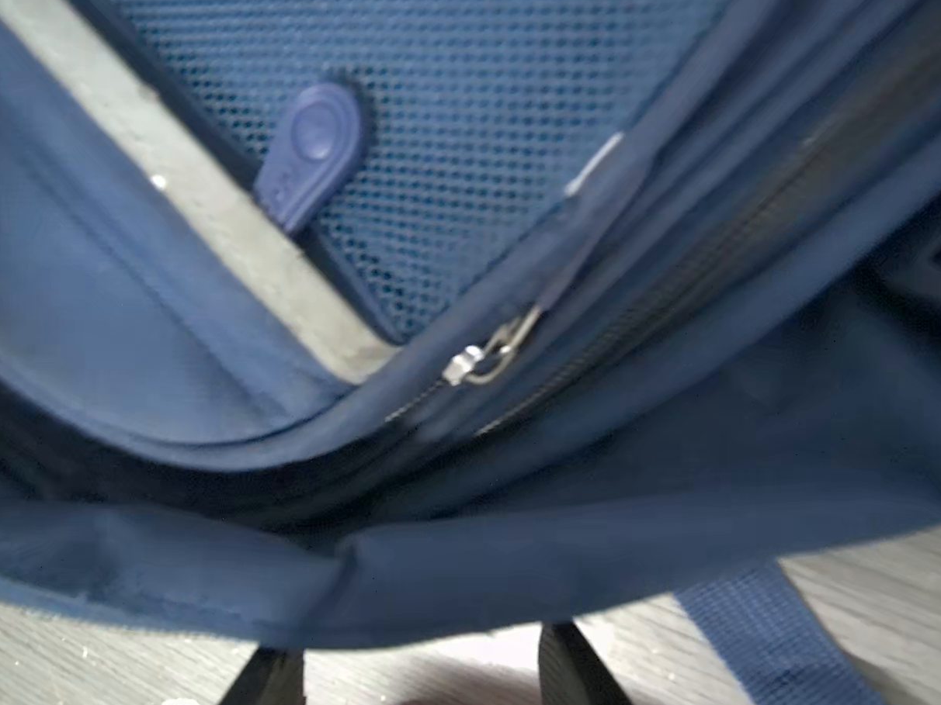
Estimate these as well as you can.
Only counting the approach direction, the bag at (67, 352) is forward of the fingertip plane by 17 millimetres.
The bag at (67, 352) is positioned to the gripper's left.
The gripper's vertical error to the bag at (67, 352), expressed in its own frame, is 46 millimetres up.
